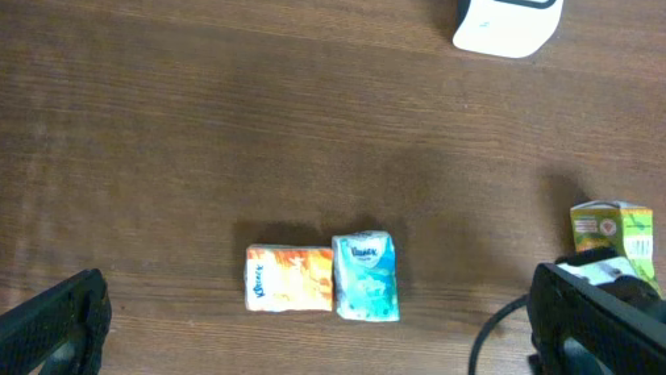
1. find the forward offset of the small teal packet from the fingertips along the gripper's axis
0.220 m.
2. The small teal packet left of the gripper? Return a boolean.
False
